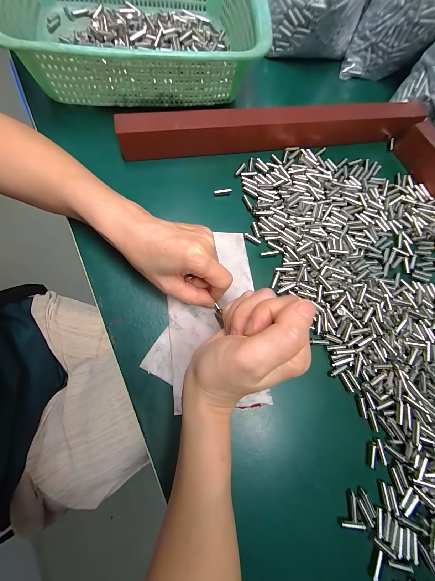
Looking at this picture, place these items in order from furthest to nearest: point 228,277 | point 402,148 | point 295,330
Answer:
point 402,148 → point 228,277 → point 295,330

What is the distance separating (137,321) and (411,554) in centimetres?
30.5

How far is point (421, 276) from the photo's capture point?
264 mm

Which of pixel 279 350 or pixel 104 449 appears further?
pixel 104 449

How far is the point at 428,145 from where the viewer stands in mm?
289

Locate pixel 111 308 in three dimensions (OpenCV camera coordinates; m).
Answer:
(-0.105, 0.018, 0.222)

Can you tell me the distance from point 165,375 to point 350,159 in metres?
0.360

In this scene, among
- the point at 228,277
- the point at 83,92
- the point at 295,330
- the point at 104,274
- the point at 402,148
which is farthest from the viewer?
the point at 402,148

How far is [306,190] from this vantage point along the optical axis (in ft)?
0.920

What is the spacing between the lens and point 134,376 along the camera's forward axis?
0.675 feet

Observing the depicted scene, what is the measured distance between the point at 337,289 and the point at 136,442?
289mm

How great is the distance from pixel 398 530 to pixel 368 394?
4.16 inches

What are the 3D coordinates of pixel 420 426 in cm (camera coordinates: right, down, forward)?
(19.0, 12.7, 20.8)

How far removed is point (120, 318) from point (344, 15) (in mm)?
487

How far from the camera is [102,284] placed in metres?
0.226

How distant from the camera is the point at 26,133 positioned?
21.6cm

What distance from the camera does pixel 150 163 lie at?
0.276 meters

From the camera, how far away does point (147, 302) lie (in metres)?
0.228

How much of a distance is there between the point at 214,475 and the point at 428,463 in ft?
0.673

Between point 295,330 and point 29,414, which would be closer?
point 295,330

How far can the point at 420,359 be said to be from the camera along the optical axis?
235 mm

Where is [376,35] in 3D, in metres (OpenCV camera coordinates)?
(0.229, -0.366, 0.320)

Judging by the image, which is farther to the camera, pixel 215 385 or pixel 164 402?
pixel 164 402
